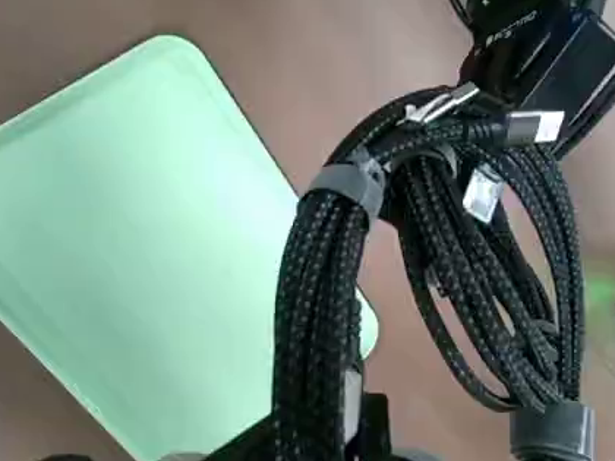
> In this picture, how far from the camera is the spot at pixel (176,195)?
536 millimetres.
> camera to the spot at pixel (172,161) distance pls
533 millimetres.
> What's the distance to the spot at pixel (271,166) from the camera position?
570 millimetres.
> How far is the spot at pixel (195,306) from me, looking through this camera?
549 millimetres.
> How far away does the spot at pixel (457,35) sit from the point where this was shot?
645 millimetres.
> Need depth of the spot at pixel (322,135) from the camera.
590 millimetres.
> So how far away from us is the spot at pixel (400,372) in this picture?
646 millimetres.
